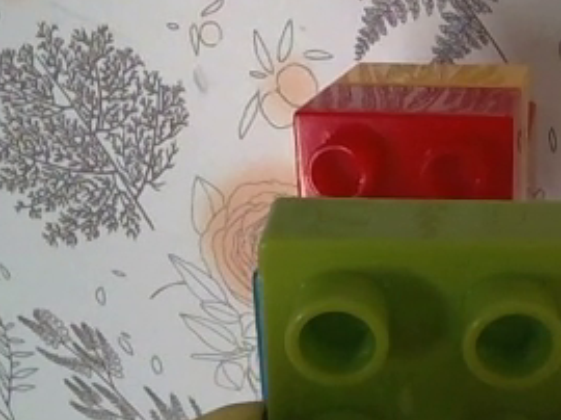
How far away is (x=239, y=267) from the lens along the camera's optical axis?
0.721 feet

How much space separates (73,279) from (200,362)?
0.042m

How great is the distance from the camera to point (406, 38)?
18.3 cm

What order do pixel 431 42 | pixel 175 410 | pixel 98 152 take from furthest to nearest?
pixel 175 410 > pixel 98 152 > pixel 431 42

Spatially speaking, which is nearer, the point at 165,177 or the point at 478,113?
the point at 478,113

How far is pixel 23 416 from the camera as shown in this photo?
26.4 centimetres

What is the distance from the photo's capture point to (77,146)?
0.223m

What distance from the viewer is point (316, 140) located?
118 mm

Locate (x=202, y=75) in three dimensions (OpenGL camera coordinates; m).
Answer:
(-0.019, 0.033, -0.204)

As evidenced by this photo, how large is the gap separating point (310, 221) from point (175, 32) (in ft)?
0.427

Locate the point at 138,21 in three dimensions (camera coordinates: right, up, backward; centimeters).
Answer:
(-3.5, 4.7, -20.5)

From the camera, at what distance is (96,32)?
0.687 ft

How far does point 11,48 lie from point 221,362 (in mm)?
100

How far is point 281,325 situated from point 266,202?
0.419ft

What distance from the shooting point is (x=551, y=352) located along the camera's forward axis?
76 mm

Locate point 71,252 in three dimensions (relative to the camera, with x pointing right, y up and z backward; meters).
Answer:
(-0.056, -0.011, -0.236)

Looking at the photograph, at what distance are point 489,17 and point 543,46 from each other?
1.4cm

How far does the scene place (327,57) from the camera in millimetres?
191

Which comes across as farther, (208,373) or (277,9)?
(208,373)

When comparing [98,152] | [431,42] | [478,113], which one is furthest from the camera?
[98,152]

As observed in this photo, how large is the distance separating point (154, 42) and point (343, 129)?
103 mm

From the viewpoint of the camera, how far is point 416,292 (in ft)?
0.261

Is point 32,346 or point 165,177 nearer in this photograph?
point 165,177
